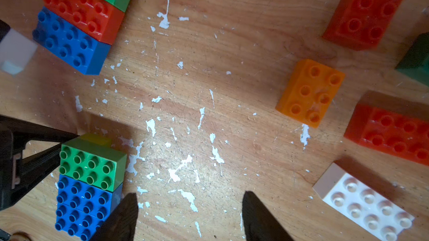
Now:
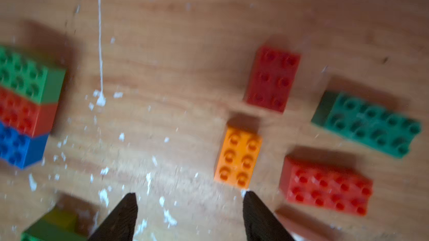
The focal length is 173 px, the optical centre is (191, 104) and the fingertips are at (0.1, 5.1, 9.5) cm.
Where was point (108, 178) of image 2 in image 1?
[158, 107]
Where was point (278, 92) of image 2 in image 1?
[378, 21]
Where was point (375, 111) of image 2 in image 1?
out of view
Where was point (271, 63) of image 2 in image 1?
out of view
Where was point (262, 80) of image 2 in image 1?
[361, 6]
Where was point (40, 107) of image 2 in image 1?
[112, 9]
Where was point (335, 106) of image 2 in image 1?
out of view
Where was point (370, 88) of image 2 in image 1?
out of view
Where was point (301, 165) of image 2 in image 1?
[381, 109]
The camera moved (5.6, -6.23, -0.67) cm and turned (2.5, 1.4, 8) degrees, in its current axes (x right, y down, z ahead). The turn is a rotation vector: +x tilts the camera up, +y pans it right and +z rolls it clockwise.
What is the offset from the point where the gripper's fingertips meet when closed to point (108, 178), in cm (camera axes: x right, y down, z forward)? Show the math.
In image 1: (158, 107)
Lens distortion: small, but non-square pixels can throw off triangulation
Depth ≈ 19.9 cm
Right of the camera ≈ -9.6 cm
Down from the camera ≈ 8.0 cm
From the fingertips = (right, down, depth) - fingertips = (-9.6, 8.0, 19.9) - (0.1, 5.1, 9.5) = (-9.7, 2.9, 10.4) cm
Between the fingers? no
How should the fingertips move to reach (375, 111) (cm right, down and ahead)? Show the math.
In image 1: out of view, so can't triangulate
Depth ≈ 13.5 cm
Right of the camera = (x - centre x) × depth / focal length = (375 - 191) × 13.5 / 173 = 14.4 cm
Down from the camera = (y - centre y) × depth / focal length = (111 - 104) × 13.5 / 173 = 0.5 cm
From the fingertips = (right, down, depth) - fingertips = (14.4, 0.5, 13.5) - (0.1, 5.1, 9.5) = (14.3, -4.6, 4.0) cm
Between the fingers? no
